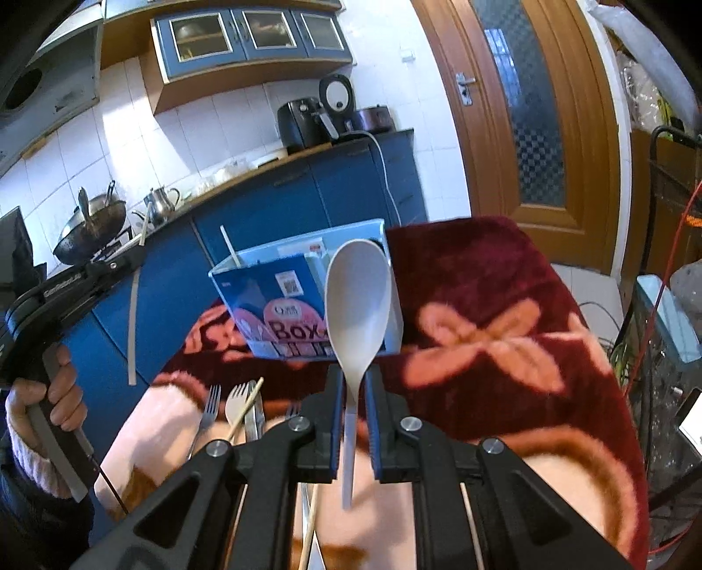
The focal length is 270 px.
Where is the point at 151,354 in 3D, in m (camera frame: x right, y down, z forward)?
(-0.570, 0.142, 0.602)

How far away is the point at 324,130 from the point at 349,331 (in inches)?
49.49

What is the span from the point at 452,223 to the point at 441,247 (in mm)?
101

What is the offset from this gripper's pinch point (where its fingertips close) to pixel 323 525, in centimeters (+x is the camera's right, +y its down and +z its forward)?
(-2.1, 11.4, 0.7)

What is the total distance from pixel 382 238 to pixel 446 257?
17.7 centimetres

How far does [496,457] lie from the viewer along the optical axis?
6.0 cm

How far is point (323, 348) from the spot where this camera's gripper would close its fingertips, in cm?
14.5

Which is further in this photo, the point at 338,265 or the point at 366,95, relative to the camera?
the point at 366,95

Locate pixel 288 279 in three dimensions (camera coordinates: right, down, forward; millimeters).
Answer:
(-55, -22, 229)

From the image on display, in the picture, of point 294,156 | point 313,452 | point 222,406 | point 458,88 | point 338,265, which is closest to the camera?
point 313,452

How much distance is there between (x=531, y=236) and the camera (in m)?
1.163

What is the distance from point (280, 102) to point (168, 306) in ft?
4.208

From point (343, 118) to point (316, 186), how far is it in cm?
64.7

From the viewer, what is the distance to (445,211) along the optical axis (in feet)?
4.836

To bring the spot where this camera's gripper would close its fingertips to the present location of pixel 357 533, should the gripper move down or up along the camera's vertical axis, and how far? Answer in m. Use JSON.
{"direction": "down", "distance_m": 0.112}

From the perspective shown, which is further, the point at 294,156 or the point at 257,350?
the point at 294,156

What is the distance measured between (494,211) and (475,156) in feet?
1.022

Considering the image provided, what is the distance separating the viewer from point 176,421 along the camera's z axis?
25.2 cm

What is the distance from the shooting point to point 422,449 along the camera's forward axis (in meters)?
0.067

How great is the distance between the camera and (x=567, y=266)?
43.95 inches

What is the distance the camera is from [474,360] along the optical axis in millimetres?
214

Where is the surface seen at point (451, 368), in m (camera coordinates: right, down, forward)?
(0.086, 0.056, 0.216)

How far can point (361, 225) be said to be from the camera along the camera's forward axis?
256 mm

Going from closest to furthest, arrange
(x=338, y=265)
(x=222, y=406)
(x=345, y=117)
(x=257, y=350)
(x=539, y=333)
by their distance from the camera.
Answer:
(x=338, y=265) < (x=539, y=333) < (x=222, y=406) < (x=257, y=350) < (x=345, y=117)

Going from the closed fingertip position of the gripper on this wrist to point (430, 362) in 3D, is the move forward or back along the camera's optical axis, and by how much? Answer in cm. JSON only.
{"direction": "forward", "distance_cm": 10.0}

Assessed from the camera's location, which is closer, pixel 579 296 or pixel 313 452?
pixel 313 452

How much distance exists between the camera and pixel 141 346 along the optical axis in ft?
1.889
